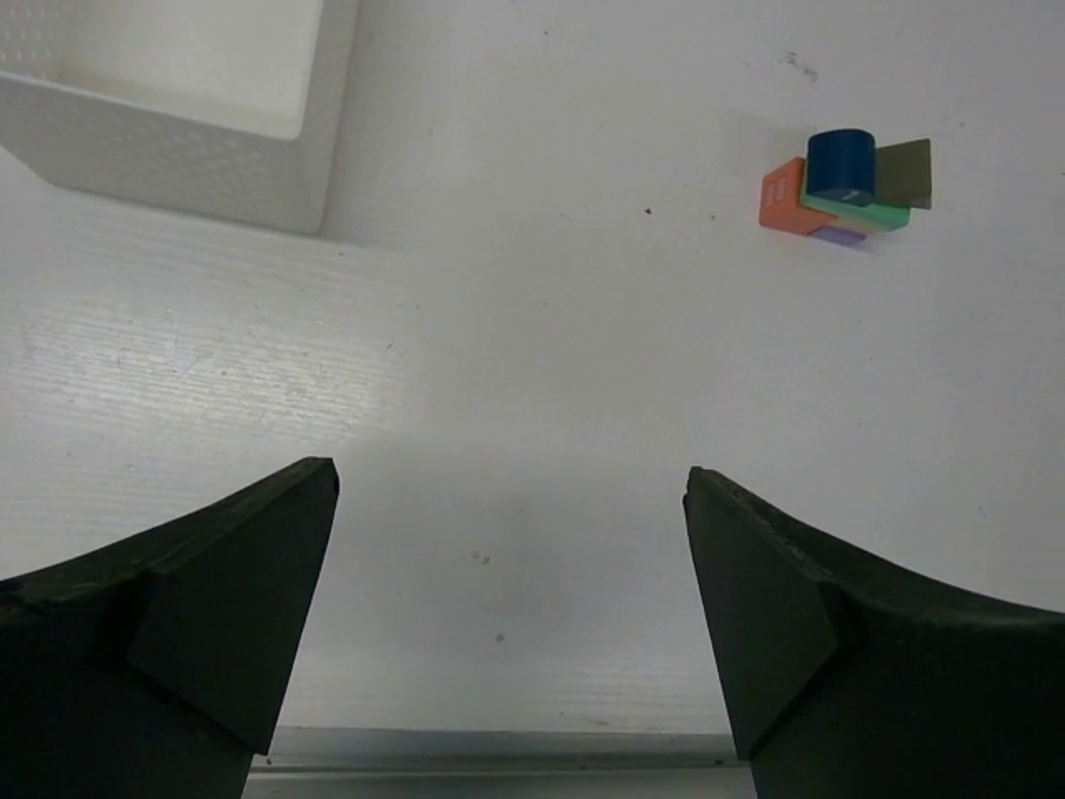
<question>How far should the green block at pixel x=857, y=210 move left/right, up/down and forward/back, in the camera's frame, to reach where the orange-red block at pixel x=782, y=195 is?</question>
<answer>left: 0.034 m; up: 0.012 m; forward: 0.013 m</answer>
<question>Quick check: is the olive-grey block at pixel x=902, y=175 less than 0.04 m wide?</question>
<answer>yes</answer>
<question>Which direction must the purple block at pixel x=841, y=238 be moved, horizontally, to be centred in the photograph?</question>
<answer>left</answer>
